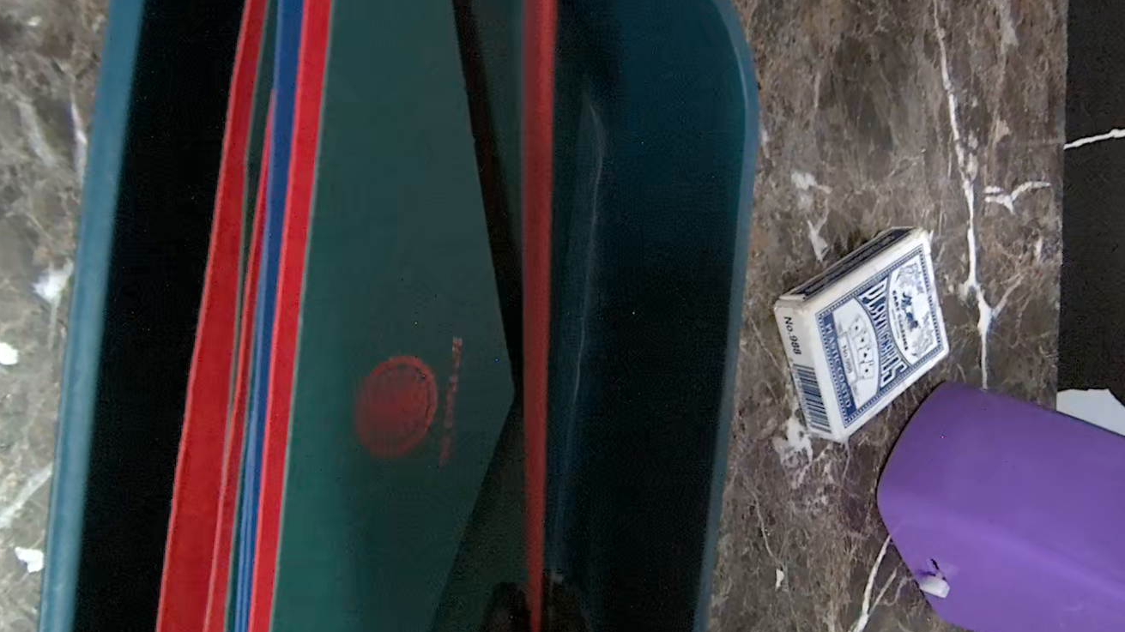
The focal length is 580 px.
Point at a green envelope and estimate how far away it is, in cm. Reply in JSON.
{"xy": [396, 192], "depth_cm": 12.0}
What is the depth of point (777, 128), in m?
0.271
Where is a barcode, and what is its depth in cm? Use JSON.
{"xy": [818, 408], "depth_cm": 27.2}
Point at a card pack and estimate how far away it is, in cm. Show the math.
Location: (860, 333)
Endpoints: (828, 269), (902, 389)
Apparent size = sqrt((902 - 828)^2 + (389 - 269)^2) = 141 px
True size: about 7.0 cm
Depth = focal length * true size / apparent size = 580 * 7.0 / 141 = 28.8 cm
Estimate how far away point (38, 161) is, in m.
0.157
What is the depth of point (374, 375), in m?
0.119
